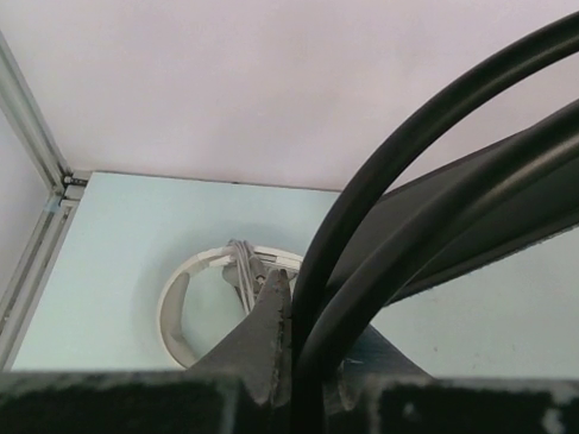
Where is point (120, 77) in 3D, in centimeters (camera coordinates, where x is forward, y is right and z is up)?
(67.7, -21.8, 18.1)

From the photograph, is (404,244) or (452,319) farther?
(452,319)

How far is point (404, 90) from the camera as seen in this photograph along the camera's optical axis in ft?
2.12

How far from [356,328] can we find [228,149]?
27.34 inches

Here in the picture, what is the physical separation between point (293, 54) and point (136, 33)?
189 mm

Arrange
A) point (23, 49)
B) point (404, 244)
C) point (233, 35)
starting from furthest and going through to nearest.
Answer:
point (23, 49) > point (233, 35) > point (404, 244)

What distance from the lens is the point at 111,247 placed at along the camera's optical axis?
738mm

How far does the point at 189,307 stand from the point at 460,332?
14.26 inches

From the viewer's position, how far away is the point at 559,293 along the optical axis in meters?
0.70

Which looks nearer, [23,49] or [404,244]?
[404,244]

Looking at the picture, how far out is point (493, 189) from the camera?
0.07 meters

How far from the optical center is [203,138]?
0.75 m

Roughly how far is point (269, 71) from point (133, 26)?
16.7cm

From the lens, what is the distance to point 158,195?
796mm

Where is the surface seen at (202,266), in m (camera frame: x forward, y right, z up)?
(0.658, -0.109, -0.064)

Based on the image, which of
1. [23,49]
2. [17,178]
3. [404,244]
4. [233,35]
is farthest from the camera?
[17,178]

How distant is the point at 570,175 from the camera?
0.275ft

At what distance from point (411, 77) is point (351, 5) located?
12.3 centimetres

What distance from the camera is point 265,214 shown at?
778 mm

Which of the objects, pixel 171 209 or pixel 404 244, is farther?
pixel 171 209

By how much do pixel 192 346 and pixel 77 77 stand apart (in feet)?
1.25

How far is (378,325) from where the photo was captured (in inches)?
26.48

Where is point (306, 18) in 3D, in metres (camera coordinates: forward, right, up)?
(0.580, 0.020, 0.225)
